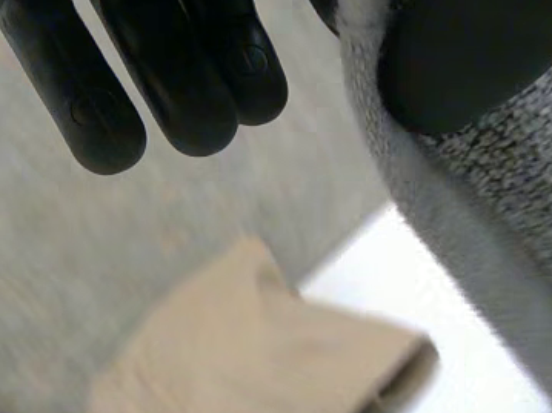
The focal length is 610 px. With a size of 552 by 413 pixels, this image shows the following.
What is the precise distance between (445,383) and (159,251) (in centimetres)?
35.7

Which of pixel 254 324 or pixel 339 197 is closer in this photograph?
pixel 254 324

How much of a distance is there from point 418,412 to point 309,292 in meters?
0.28

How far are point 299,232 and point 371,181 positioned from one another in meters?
0.11

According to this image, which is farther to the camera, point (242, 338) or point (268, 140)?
point (268, 140)

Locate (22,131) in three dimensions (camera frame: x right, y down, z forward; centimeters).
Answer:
(-26.5, -7.9, 62.2)

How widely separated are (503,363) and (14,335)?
1.623 feet

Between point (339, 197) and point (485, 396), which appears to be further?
point (339, 197)

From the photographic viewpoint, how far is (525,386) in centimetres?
39.3

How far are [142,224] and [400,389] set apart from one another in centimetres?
34.5

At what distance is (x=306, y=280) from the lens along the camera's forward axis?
0.73m

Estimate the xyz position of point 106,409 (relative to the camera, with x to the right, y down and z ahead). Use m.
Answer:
(-0.141, 0.168, 0.512)

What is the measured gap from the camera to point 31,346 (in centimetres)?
65.9

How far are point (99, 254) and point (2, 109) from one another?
18.3 cm

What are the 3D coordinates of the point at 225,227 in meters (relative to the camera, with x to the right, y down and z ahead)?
(-0.058, 0.024, 0.698)

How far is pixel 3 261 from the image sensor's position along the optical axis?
0.64 m

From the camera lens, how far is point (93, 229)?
65.8 centimetres

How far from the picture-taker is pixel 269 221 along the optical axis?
2.336 feet

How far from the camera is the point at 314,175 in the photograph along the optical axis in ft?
2.36

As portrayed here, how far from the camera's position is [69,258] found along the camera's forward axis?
2.151 feet

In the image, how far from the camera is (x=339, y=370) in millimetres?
438
